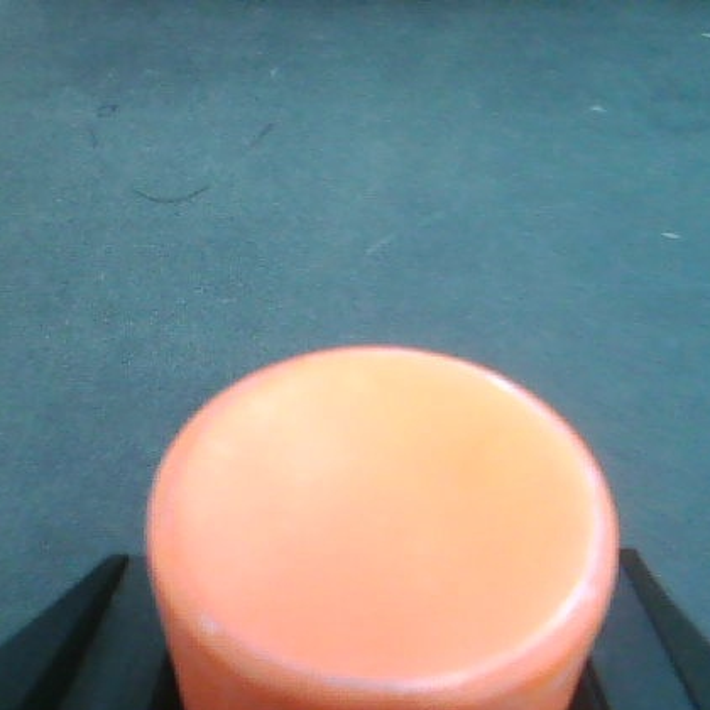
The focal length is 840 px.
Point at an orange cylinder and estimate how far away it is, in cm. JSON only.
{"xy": [382, 528], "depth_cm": 7.8}
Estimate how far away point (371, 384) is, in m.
0.09
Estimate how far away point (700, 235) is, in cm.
43.3
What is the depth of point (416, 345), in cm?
38.3
